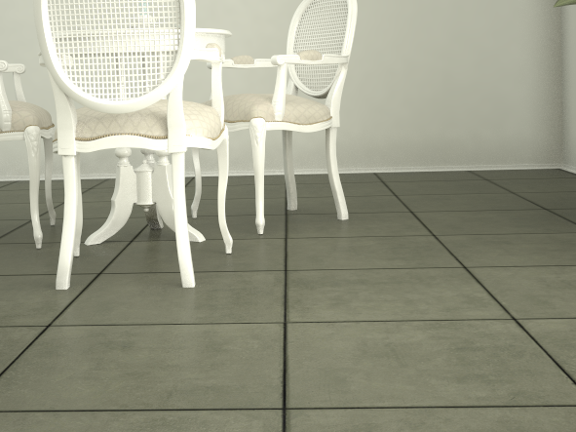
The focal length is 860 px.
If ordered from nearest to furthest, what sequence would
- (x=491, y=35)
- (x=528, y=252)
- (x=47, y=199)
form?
1. (x=528, y=252)
2. (x=47, y=199)
3. (x=491, y=35)

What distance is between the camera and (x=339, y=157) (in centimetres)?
579

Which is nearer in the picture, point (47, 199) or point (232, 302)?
point (232, 302)

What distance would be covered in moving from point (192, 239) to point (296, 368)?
157 cm

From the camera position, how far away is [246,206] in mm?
4358

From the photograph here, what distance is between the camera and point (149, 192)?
3448 mm

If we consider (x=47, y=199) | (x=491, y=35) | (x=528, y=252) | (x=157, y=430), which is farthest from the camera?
(x=491, y=35)

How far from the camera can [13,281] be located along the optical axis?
279 centimetres

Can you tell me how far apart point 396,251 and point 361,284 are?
527 mm

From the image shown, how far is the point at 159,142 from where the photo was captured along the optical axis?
2619 mm

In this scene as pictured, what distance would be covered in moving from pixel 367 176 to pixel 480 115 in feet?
2.95

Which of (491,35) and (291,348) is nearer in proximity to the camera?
(291,348)

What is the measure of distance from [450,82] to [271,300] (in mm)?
3599

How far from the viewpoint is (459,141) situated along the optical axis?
5773 millimetres

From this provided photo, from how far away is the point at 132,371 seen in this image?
1.91 m

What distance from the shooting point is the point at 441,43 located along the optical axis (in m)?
5.67

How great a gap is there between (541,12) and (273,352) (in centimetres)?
433

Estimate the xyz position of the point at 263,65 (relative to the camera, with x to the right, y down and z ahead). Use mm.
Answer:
(-116, -717, 4077)

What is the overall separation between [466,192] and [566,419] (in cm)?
314

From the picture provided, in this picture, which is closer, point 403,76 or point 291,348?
point 291,348

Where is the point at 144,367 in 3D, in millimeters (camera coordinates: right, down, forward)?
(-316, 330, 1937)

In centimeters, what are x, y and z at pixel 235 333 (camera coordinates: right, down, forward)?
(-13, 29, 217)

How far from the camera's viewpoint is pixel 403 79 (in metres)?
5.71
